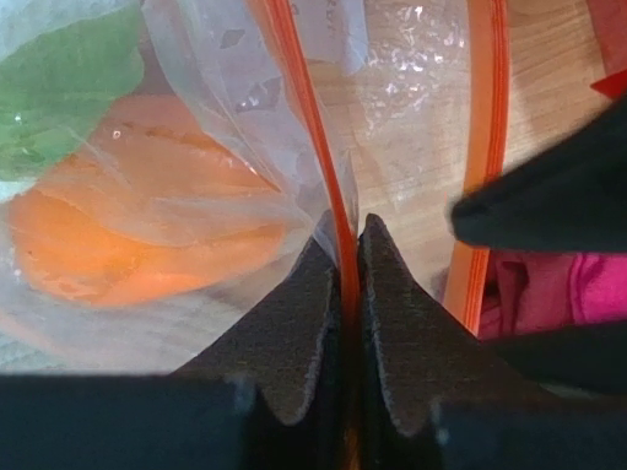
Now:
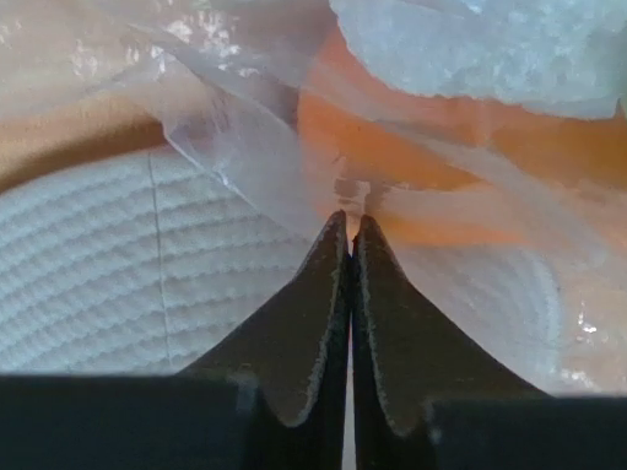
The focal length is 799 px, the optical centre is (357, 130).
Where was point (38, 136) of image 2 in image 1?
out of view
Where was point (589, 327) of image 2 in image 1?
hidden
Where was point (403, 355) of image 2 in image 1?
on the gripper
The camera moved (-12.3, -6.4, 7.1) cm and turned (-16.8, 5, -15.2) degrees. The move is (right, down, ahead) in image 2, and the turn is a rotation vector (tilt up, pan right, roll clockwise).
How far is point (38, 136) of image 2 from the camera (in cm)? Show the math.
In image 1: out of view, so can't triangulate
Estimated depth ~ 20.4 cm
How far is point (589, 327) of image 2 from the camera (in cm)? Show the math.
In image 1: hidden, so can't triangulate
Estimated depth ~ 23.4 cm
